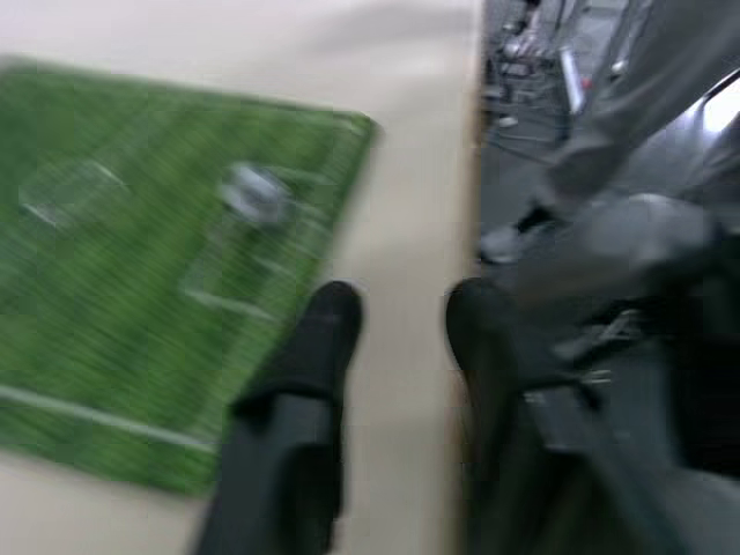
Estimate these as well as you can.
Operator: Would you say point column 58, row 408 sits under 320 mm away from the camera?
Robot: Yes
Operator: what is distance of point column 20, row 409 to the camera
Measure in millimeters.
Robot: 134
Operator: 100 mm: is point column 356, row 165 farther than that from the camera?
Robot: Yes
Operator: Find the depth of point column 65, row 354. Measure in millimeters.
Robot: 147
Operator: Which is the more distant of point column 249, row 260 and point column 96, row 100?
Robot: point column 96, row 100
